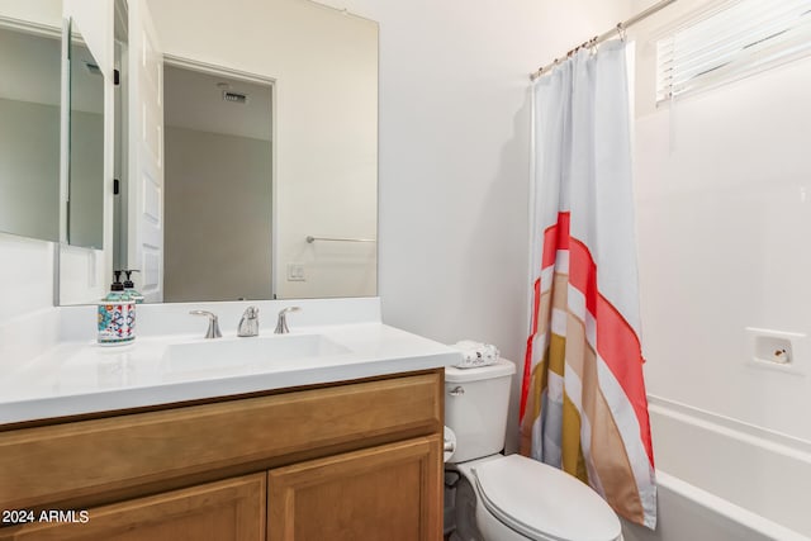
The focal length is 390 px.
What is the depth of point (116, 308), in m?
0.990
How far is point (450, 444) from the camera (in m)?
1.267
